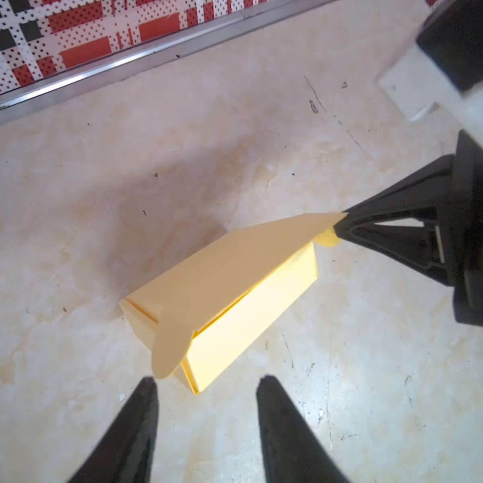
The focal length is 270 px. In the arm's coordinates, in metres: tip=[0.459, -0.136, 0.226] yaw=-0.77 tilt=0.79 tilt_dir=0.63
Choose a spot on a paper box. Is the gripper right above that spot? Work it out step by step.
Paper box: pixel (199, 314)
Spot straight below the gripper: (184, 367)
Error right in the picture ≈ 0.005 m
Error up in the picture ≈ 0.028 m
Picture right, in the arm's axes = (cos(yaw), sin(yaw)) = (cos(-0.77), sin(-0.77)) = (0.718, -0.696)
Picture up, in the arm's axes = (-sin(yaw), cos(yaw)) = (0.696, 0.718)
Move = error right × picture right + error up × picture up = 0.005 × (0.718, -0.696) + 0.028 × (0.696, 0.718) = (0.023, 0.017) m
Goal = tip + move = (0.459, -0.136) + (0.023, 0.017) = (0.482, -0.119) m
Length of the move = √(0.023² + 0.017²) = 0.029 m
Lined up (within 0.02 m)? 0.029 ≥ 0.02, so no
